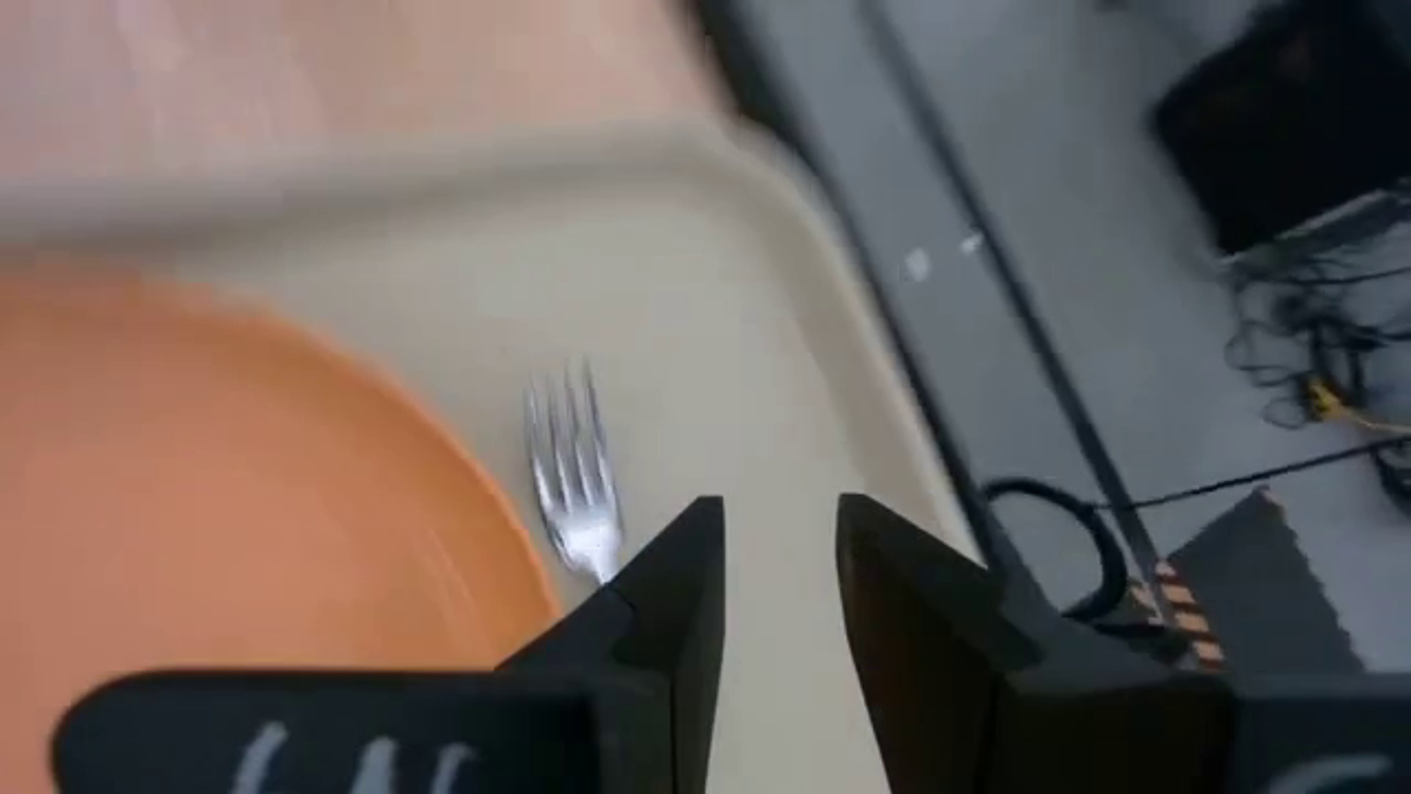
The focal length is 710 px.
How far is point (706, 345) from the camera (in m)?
0.250
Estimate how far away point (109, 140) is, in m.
0.201
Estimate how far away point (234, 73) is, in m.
0.219
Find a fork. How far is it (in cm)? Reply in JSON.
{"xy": [569, 477], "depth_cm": 22.1}
